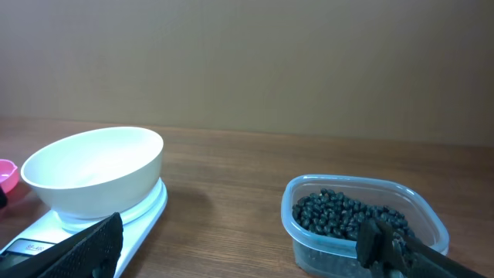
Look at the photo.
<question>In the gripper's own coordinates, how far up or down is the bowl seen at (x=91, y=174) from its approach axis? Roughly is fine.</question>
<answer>Down: 0.14 meters.</answer>
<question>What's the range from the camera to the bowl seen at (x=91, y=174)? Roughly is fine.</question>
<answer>0.39 meters.</answer>
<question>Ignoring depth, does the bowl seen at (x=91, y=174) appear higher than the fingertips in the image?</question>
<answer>Yes.</answer>
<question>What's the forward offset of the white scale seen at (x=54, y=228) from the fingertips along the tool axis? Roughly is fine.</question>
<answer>0.17 meters.</answer>
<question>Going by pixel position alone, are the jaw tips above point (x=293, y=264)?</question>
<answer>Yes.</answer>
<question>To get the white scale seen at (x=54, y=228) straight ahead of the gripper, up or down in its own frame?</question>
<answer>Down.</answer>
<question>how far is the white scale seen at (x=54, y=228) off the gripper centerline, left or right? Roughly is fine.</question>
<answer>Left: 0.24 meters.</answer>
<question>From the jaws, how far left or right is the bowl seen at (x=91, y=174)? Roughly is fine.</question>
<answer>Left: 0.24 meters.</answer>
